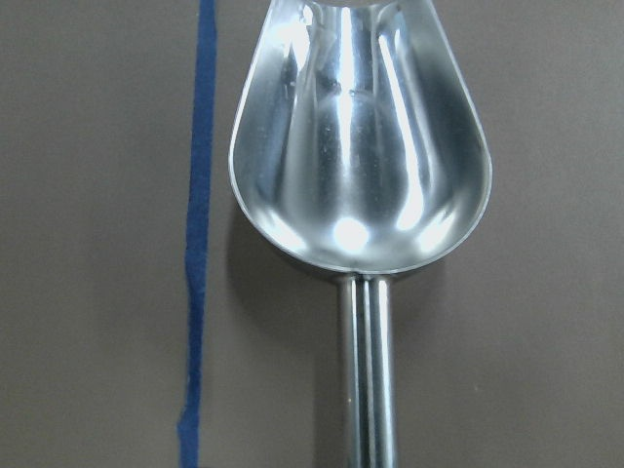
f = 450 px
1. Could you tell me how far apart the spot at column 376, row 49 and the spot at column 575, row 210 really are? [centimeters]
Estimated: 12.2 centimeters.
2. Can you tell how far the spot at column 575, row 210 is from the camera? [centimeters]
About 21.4 centimeters from the camera.
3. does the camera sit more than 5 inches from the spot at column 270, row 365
Yep
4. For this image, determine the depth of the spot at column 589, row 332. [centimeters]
It's 20.3 centimeters away.
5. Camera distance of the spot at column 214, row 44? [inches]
Approximately 8.8 inches.
